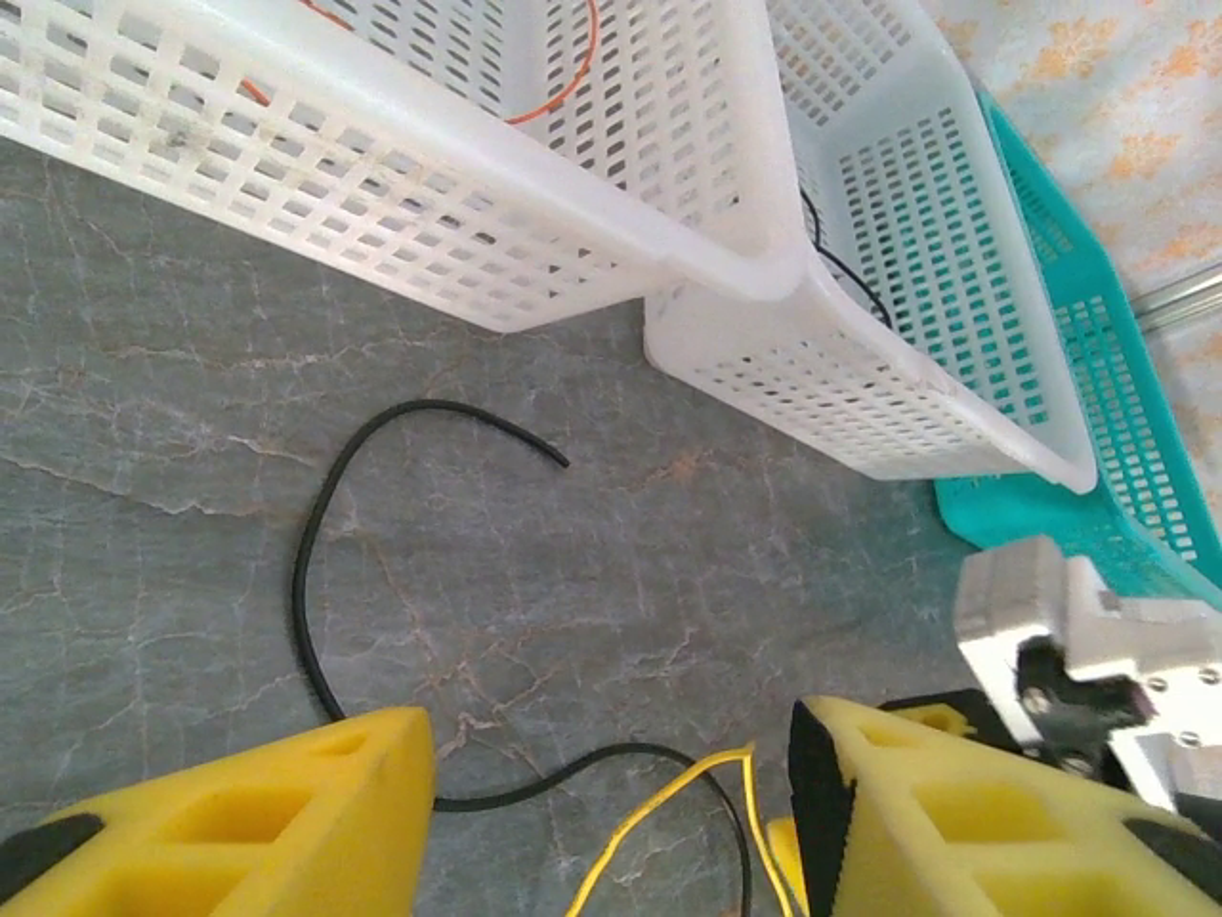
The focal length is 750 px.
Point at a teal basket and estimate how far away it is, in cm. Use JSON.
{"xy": [1142, 467], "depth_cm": 58.9}
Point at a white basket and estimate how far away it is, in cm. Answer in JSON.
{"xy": [379, 163], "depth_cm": 16.8}
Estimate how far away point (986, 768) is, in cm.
7.1
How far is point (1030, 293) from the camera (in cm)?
42.9
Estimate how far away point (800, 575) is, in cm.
36.0
